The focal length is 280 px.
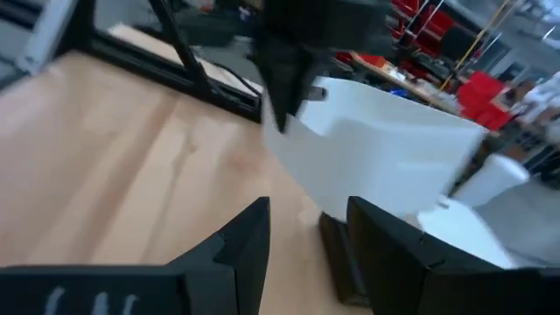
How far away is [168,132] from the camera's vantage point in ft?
1.388

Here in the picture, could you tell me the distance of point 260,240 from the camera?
0.080 metres

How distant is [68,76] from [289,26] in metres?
0.371

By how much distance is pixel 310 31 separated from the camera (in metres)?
0.215

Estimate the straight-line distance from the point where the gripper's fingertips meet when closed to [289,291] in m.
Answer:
0.248

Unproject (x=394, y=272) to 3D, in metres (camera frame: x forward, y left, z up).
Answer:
(0.071, -0.029, -0.028)

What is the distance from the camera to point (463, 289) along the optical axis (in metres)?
0.048

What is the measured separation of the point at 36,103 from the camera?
0.349 metres

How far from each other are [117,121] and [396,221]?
0.410 metres

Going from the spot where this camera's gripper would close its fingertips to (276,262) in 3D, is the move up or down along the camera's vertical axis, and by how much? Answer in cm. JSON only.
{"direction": "down", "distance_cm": 10.6}

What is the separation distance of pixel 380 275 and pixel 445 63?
4.167m

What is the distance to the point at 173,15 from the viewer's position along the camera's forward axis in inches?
17.66

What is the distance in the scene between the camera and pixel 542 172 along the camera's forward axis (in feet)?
14.358

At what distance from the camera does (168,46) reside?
1.994 feet

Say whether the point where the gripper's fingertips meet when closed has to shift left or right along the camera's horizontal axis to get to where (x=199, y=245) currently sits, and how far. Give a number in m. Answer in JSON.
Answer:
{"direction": "left", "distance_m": 0.030}

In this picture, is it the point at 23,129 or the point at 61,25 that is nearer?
the point at 23,129

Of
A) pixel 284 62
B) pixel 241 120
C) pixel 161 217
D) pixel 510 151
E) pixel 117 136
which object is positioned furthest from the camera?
pixel 510 151

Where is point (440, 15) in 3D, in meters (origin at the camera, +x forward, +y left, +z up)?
(3.417, -1.935, 1.747)

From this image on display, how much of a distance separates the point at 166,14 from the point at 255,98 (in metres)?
0.216

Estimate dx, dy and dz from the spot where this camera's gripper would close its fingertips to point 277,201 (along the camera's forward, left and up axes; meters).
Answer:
(0.314, 0.015, -0.044)

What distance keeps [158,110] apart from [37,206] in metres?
0.225

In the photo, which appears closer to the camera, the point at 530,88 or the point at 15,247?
the point at 15,247

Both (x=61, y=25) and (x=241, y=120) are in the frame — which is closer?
(x=61, y=25)

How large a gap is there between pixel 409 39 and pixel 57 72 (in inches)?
154.42

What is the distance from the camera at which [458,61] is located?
11.720ft

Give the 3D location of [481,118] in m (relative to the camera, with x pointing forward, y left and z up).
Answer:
(2.558, -1.820, 0.373)

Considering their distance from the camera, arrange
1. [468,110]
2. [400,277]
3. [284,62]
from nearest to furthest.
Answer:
[400,277]
[284,62]
[468,110]
